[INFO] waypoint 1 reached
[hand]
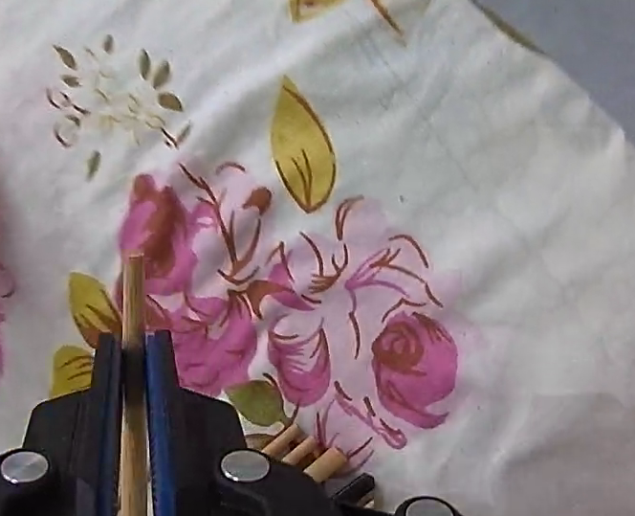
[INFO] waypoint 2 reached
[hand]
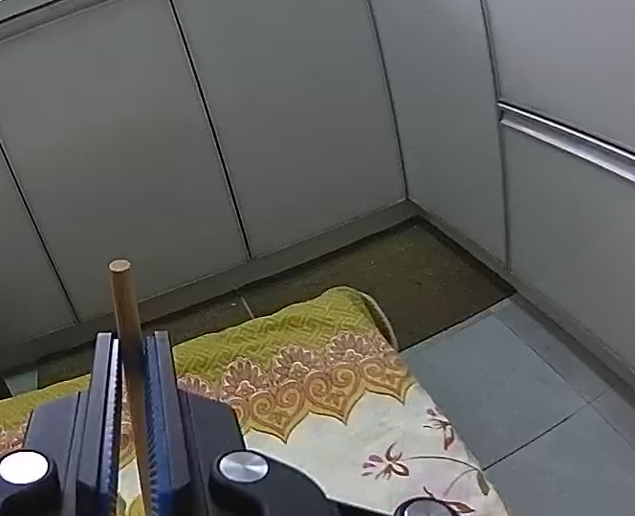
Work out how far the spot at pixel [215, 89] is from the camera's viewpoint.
approx. 43 inches

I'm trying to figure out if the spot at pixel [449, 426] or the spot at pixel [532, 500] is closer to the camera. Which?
the spot at pixel [449, 426]

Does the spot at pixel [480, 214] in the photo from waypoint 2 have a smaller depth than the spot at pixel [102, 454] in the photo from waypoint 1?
no

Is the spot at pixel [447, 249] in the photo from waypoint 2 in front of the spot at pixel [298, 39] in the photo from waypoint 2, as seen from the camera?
no

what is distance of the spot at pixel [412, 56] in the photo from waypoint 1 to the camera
approx. 9 inches

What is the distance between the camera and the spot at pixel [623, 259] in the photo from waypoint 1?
approx. 8 inches

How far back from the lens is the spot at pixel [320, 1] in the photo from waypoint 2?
approx. 43 inches

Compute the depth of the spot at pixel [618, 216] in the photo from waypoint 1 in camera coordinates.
approx. 8 inches

